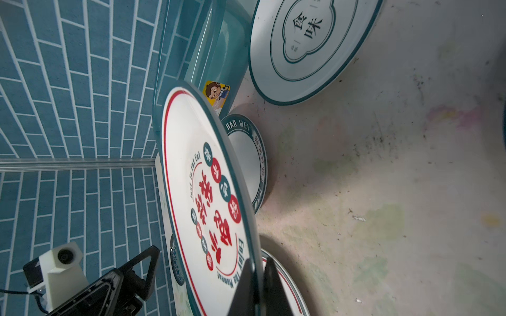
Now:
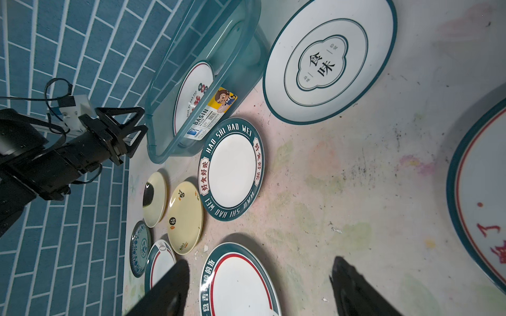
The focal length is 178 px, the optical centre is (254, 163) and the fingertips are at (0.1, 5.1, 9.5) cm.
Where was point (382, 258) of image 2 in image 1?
[423, 247]
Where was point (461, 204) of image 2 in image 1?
out of view
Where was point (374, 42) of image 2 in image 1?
out of view
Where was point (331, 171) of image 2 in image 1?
[341, 149]
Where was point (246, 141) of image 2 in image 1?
[246, 136]
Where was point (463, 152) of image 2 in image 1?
out of view
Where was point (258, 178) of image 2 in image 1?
[264, 174]
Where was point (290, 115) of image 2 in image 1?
[284, 96]
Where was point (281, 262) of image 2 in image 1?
[303, 261]
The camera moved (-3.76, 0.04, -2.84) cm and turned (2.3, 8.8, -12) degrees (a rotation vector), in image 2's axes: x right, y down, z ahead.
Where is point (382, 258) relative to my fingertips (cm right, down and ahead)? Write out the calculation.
Match in image 1: (423, 247)
Lens distortion: small
Without the rotation = (423, 247) rotated by (-2.3, -8.8, 12) degrees = (362, 274)
Parallax in x = 362 - 382 = -20 px
Pixels from centre = 362 - 254 = 108 px
Depth = (focal length * move right - pixels from centre * move ahead) / parallax = (178 * (-3.76) - 108 * (-2.84)) / (-20) = (-669.28 - (-306.72)) / (-20) = -362.56 / (-20) = 18.1 cm
Right of the camera ~ 13.0 cm
Down from the camera ~ 9.1 cm
Offset = (right, down, depth) - fingertips = (13.0, 9.1, 18.1) - (0.1, 5.1, 9.5) = (12.9, 4.0, 8.6) cm
Would closing now pinch that exact spot? no
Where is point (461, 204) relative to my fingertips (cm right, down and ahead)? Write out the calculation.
Match in image 1: out of view, so can't triangulate
Depth ~ 15.0 cm
Right of the camera ~ 17.5 cm
Down from the camera ~ 3.3 cm
Offset = (right, down, depth) - fingertips = (17.5, 3.3, 15.0) - (0.1, 5.1, 9.5) = (17.4, -1.8, 5.5) cm
Would closing now pinch that exact spot? no
